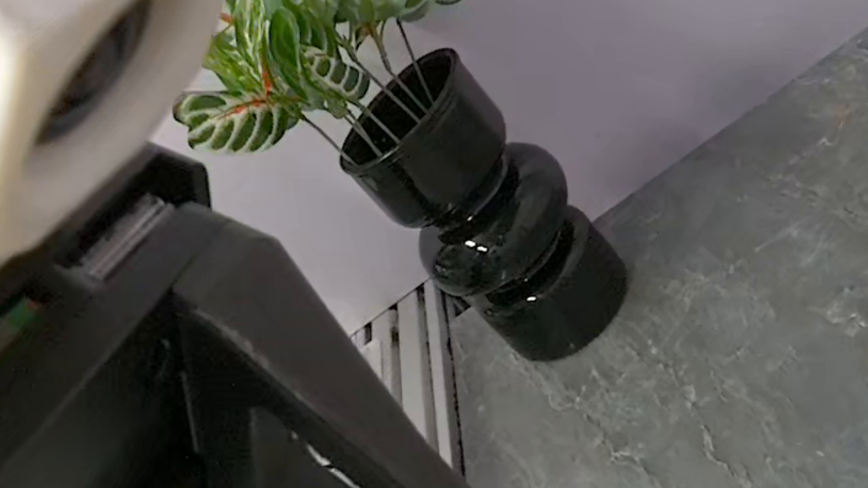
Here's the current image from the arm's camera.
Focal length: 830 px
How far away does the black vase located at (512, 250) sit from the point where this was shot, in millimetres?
around 486 mm
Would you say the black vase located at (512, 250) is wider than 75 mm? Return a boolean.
true
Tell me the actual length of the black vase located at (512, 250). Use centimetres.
around 19.3 cm
